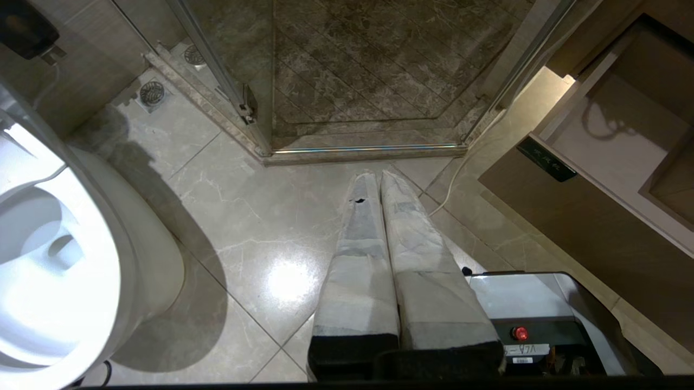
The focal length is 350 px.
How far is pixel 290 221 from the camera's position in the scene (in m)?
1.02

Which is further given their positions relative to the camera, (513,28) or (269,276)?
(513,28)

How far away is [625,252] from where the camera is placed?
0.63 metres

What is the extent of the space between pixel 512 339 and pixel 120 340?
741 mm

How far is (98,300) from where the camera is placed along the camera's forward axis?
0.59 metres

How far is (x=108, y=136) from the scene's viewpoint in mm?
1108

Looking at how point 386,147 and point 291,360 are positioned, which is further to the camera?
point 386,147

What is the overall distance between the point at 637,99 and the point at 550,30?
293 millimetres

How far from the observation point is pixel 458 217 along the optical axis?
101.6 centimetres

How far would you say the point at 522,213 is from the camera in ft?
2.61

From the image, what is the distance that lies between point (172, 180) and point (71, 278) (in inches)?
14.85

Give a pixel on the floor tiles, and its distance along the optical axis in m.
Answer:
(260, 228), 1.018 m

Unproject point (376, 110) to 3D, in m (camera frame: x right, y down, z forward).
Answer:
(0.087, -0.279, 1.088)

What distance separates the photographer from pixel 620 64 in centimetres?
79.2

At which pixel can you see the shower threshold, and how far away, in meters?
(364, 151), 1.038 meters

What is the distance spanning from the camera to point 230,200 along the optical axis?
3.416 ft

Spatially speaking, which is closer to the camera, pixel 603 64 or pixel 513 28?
pixel 603 64

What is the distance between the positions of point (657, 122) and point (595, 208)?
0.39 m

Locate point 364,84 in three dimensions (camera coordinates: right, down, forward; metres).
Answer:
(0.051, -0.367, 1.111)
